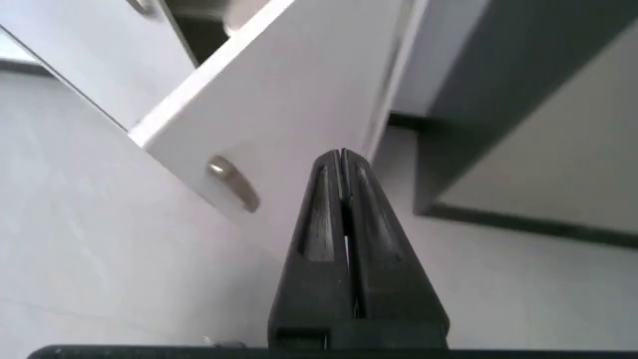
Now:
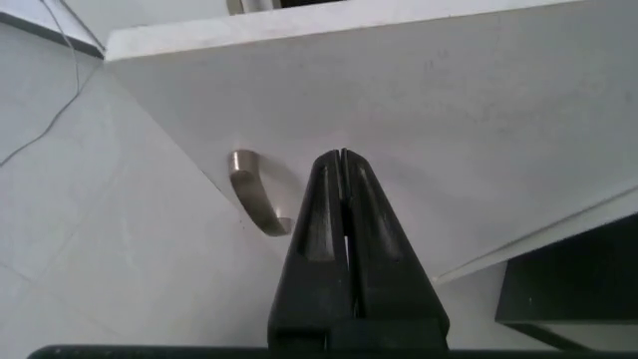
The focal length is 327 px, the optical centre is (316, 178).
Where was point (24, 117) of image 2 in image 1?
out of view
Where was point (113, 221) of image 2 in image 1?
[61, 217]
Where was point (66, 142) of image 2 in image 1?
out of view
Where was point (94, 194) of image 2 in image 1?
[34, 197]
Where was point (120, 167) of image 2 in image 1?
[55, 167]
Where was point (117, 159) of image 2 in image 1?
[50, 160]
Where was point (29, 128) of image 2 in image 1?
out of view
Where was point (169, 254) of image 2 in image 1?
[125, 233]
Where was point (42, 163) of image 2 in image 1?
out of view
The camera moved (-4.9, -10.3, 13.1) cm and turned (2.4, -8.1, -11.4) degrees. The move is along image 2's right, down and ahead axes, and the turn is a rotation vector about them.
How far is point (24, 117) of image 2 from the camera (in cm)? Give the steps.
Match in image 1: out of view, so can't triangulate
Depth by eye: about 114.6 cm
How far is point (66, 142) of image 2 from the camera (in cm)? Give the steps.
Match in image 1: out of view, so can't triangulate
Depth by eye: about 107.1 cm
